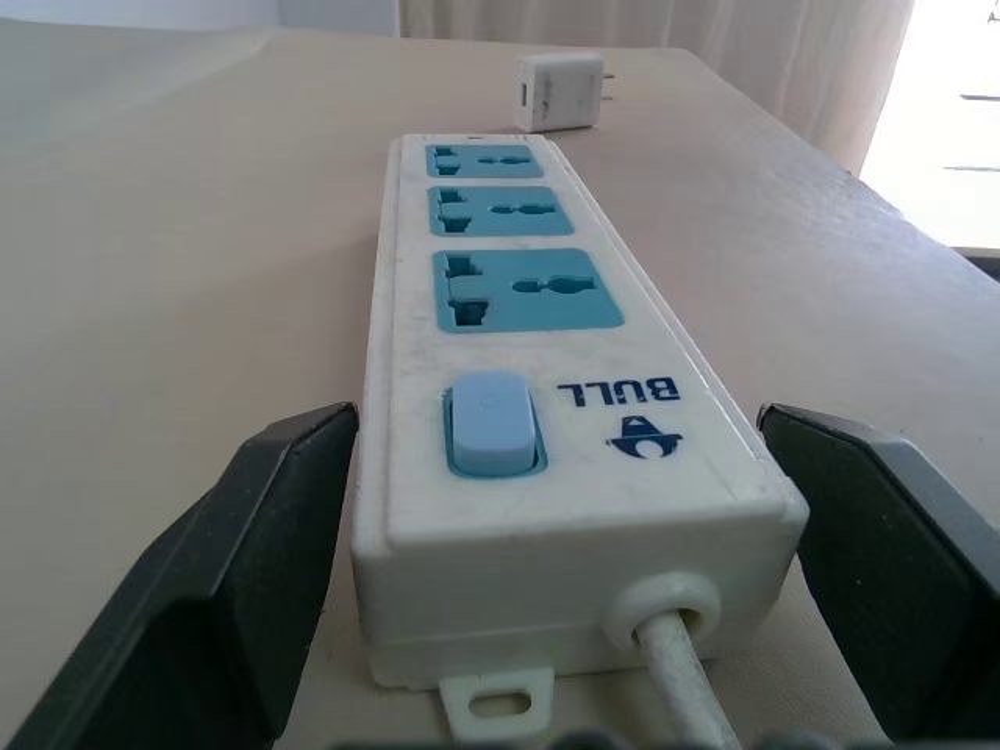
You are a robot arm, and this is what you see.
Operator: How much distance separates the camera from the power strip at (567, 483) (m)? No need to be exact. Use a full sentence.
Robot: The distance from the camera to the power strip at (567, 483) is 0.08 m.
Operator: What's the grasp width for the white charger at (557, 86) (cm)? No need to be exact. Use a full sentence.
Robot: The white charger at (557, 86) is roughly 4 cm across.
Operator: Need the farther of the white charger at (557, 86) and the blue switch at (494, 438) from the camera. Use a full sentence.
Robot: Comparing how far the white charger at (557, 86) and the blue switch at (494, 438) are from the camera, the farther is the white charger.
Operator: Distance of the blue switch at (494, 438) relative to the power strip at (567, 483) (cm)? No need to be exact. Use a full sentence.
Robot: The distance of the power strip at (567, 483) from the blue switch at (494, 438) is about 1 cm.
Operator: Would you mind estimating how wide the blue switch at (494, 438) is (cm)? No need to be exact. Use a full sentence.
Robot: The estimated width of the blue switch at (494, 438) is 1 cm.
